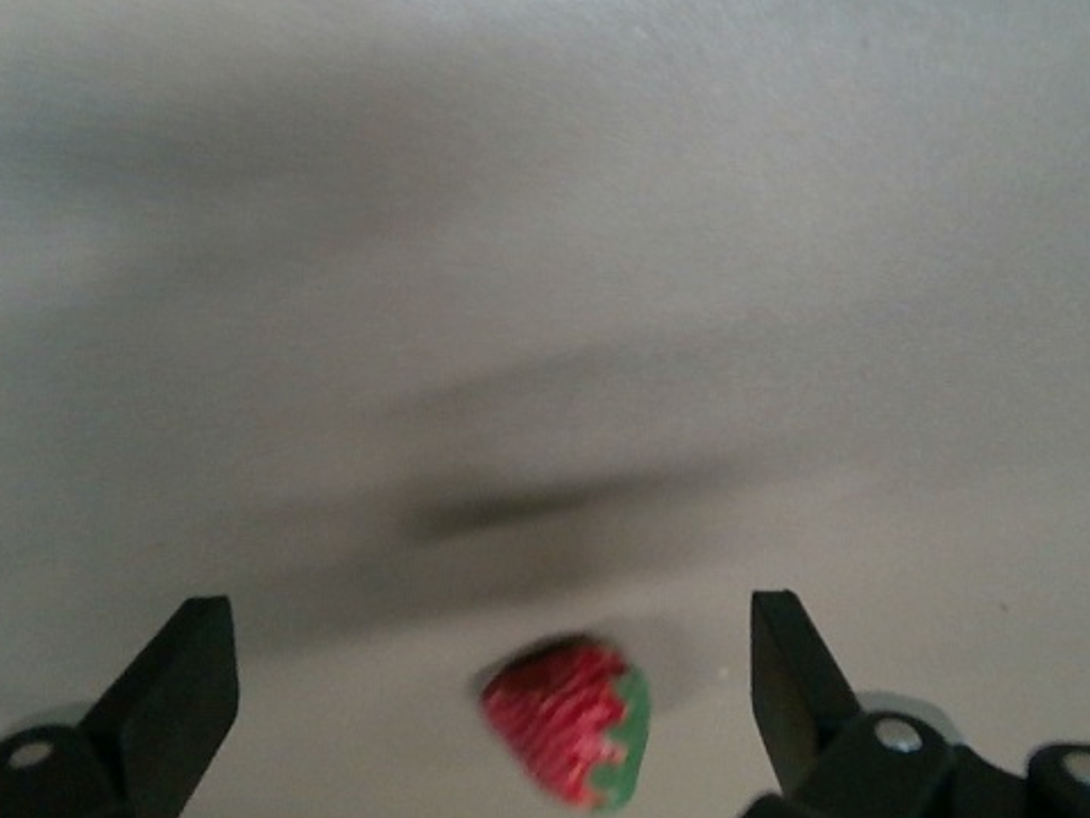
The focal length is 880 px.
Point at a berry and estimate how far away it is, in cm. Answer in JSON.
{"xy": [569, 717], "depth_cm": 18.2}
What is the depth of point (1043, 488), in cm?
20.1
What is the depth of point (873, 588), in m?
0.204
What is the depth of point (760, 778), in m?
0.218
